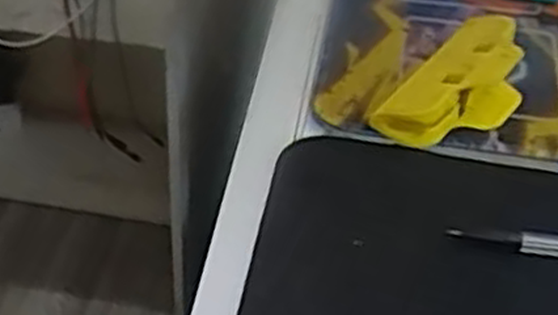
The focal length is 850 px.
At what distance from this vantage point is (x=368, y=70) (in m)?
0.438

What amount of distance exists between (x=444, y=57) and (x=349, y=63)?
47mm

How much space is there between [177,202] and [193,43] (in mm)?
299

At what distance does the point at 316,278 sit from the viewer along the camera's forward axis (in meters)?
0.336

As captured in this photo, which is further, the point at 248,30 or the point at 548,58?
the point at 248,30

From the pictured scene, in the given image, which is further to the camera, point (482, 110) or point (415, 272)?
point (482, 110)

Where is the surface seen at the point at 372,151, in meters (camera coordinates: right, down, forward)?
(0.042, -0.003, 0.399)

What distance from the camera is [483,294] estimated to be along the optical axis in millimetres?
339

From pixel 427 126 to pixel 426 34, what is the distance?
0.087 metres

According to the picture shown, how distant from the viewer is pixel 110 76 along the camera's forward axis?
121.3 cm

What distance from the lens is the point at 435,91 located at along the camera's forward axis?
1.298 ft

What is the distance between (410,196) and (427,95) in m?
0.050

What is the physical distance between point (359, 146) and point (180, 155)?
0.905 metres

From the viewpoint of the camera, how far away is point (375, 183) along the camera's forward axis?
1.255ft

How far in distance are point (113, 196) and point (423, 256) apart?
4.575ft

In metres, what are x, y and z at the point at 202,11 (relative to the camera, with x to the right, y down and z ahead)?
(-0.101, -0.192, 1.112)

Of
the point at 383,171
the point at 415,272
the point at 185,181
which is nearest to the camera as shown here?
the point at 415,272

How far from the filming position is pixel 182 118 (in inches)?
49.00

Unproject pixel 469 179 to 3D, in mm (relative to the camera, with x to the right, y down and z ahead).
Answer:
(82, 10, 388)

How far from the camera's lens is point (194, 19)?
1.120 metres

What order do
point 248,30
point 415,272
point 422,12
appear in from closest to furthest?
point 415,272 < point 422,12 < point 248,30

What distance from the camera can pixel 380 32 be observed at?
462 millimetres
